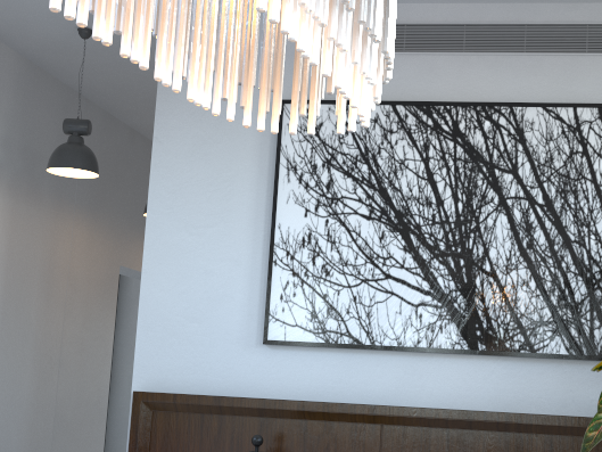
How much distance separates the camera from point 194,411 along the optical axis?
5160 millimetres

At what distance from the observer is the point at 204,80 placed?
147cm

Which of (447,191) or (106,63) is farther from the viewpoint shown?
(106,63)

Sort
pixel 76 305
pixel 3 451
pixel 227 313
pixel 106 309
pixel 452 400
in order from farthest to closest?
1. pixel 106 309
2. pixel 76 305
3. pixel 3 451
4. pixel 227 313
5. pixel 452 400

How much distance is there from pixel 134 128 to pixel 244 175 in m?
3.33

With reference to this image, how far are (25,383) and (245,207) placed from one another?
2468 mm

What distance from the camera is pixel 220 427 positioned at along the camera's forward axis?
5122mm

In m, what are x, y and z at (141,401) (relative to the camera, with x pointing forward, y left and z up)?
(5.19, 0.80, -0.89)

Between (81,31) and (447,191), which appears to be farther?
(81,31)

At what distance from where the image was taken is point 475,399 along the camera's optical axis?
488cm

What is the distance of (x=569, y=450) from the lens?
470 centimetres

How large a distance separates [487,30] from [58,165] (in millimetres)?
2529

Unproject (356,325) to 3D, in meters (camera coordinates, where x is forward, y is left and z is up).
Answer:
(5.05, -0.28, -0.50)

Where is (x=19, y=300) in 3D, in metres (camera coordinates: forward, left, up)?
(6.79, 1.83, -0.49)

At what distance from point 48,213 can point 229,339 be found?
2444mm

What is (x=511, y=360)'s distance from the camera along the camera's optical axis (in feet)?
16.0

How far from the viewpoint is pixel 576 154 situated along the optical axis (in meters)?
4.93

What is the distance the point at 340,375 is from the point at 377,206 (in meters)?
0.87

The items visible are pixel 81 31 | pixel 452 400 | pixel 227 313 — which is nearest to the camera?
pixel 452 400

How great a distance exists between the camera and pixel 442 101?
5.13 meters

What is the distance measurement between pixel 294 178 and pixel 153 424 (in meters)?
1.45

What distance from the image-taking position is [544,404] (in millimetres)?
4796
